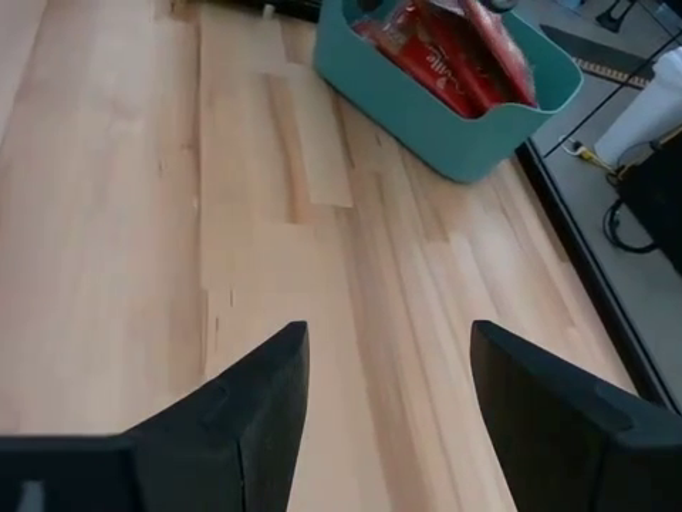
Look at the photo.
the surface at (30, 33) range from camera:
40.1 cm
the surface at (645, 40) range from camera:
401.6 cm
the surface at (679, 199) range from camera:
196.9 cm
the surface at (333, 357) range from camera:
32.6 cm
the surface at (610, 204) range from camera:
219.9 cm
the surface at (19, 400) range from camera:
24.6 cm
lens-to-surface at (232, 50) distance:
48.9 cm
